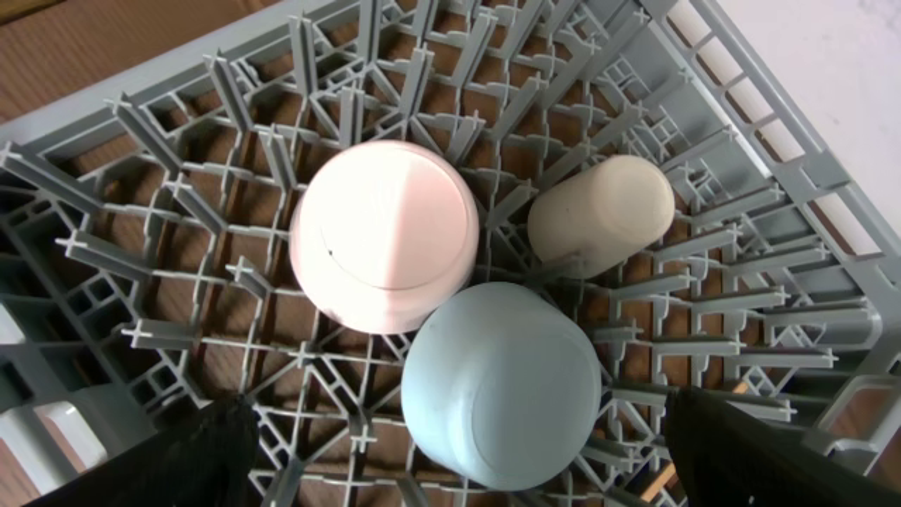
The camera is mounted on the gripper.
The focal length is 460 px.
Distance of the white bowl at <383, 231> relative to the blue bowl at <501, 380>? A rough figure will do.
Around 10 cm, point to point.

How wide does the blue bowl at <501, 380> measure? A rough figure will do.
Somewhere near 11 cm.

would the white bowl at <383, 231> be more than 6 cm across
Yes

Let me know the depth of the blue bowl at <501, 380>. A rough figure will do.
23 cm from the camera.

What distance is the white bowl at <383, 231> from the camera at? A rough figure will do.
Roughly 25 cm.

